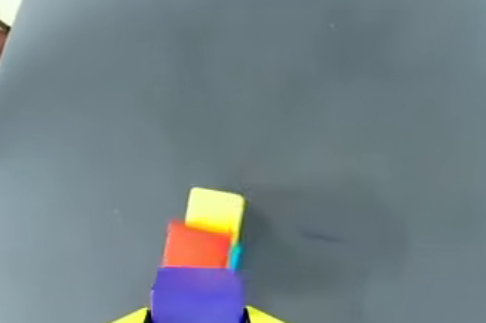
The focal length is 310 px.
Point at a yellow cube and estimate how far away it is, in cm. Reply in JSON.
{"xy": [214, 209], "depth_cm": 18.5}
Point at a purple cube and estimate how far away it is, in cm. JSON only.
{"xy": [196, 304], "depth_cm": 9.0}
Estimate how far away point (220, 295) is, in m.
0.090
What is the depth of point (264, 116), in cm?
26.9
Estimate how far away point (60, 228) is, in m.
0.305
